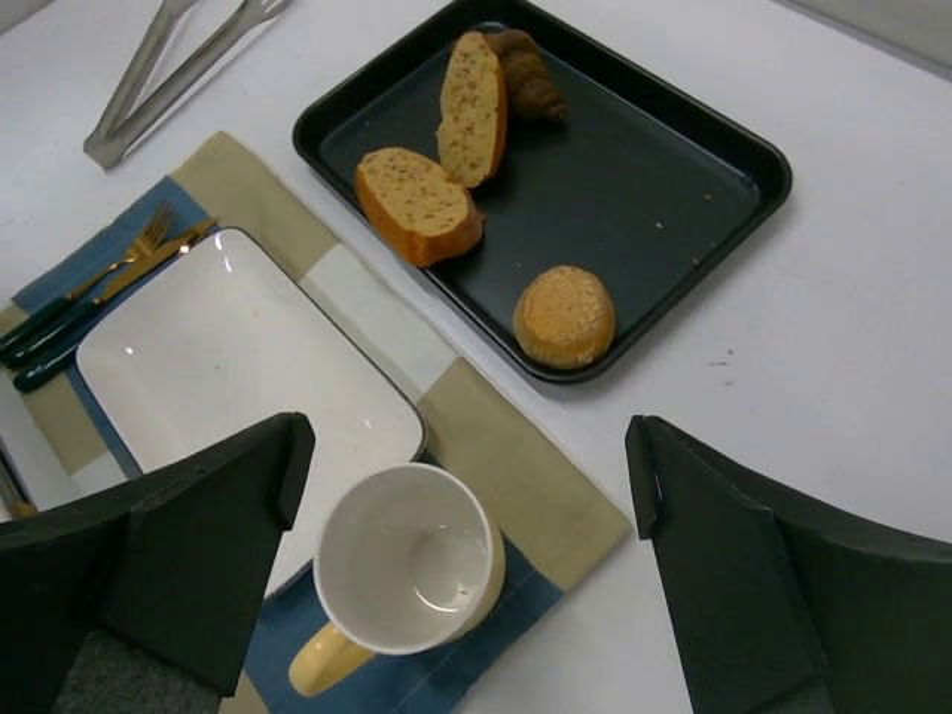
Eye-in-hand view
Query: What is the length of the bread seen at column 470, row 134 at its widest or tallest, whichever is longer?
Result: 10.7 centimeters
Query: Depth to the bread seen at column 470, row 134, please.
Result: 43.4 centimeters
